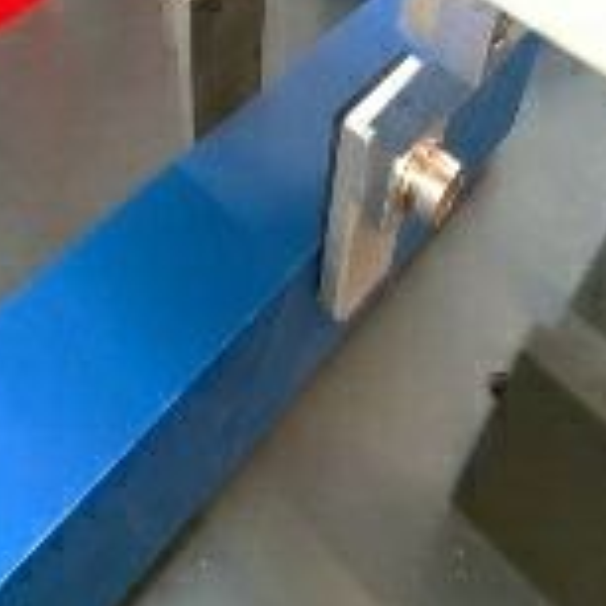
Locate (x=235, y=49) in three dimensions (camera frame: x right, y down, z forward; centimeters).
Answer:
(-1.7, -4.9, 15.9)

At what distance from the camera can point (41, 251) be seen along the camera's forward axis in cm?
18.3

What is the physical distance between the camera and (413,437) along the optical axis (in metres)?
0.164

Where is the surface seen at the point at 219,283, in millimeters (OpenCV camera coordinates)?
(-19, -3, 139)

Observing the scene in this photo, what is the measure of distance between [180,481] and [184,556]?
1.5 cm

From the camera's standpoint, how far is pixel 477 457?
0.464 ft

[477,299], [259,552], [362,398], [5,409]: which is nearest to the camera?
[5,409]

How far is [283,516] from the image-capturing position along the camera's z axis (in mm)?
149

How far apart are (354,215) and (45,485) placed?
7.3cm

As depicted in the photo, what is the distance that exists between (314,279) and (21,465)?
0.243ft

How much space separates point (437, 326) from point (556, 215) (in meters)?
0.058

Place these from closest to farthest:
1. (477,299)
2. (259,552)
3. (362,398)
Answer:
(259,552) → (362,398) → (477,299)

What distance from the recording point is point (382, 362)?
0.175 metres

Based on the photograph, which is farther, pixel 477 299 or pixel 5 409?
pixel 477 299

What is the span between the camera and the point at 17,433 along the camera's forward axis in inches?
4.48

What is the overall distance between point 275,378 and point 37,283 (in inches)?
2.37

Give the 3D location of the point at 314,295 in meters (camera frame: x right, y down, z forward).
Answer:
(0.003, -0.001, 0.155)

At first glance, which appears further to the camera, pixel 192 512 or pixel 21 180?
pixel 21 180

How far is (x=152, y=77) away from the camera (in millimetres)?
230

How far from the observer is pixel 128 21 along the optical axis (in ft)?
0.805

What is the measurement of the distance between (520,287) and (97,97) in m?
0.152

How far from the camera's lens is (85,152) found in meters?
0.206
